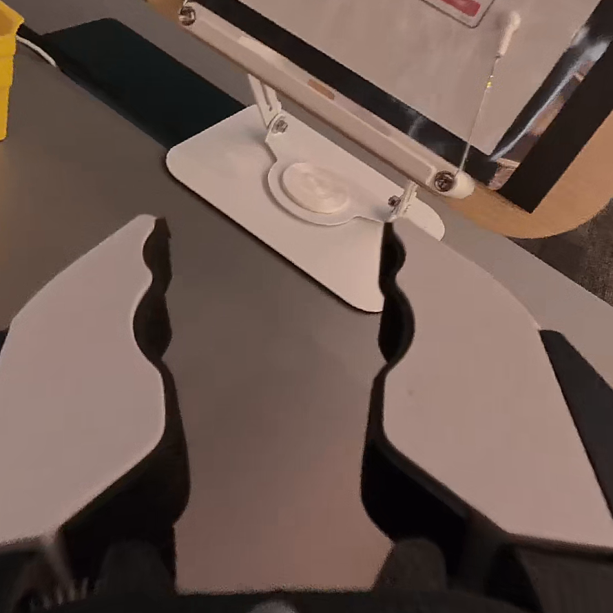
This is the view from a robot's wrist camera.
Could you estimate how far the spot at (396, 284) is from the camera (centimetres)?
The z-distance from the camera to the spot at (396, 284) is 10.3 cm.

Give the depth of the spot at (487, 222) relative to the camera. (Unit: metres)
The spot at (487, 222) sits 0.324 m from the camera.

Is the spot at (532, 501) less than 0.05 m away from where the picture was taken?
no

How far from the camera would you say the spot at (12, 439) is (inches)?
Along the camera's viewing axis, the spot at (12, 439) is 2.9 in out.

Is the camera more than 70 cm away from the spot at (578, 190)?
no

